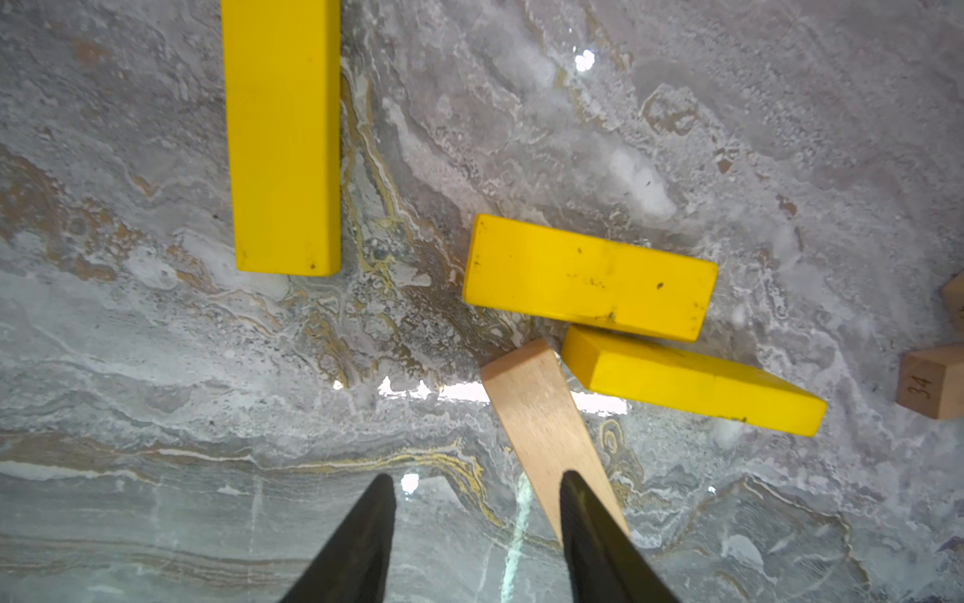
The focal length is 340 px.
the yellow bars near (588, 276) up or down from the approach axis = up
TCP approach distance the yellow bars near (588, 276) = 4.7 centimetres
